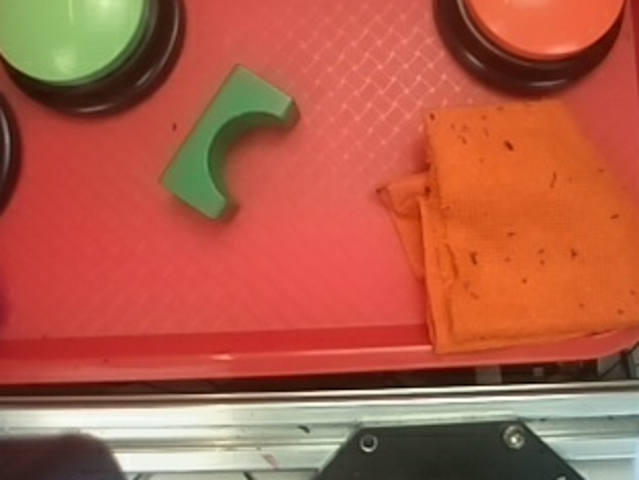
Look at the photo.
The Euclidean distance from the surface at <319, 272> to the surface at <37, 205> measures 142 millimetres.
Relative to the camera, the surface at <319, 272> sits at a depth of 324 millimetres.
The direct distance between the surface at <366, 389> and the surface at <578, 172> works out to 144 millimetres.
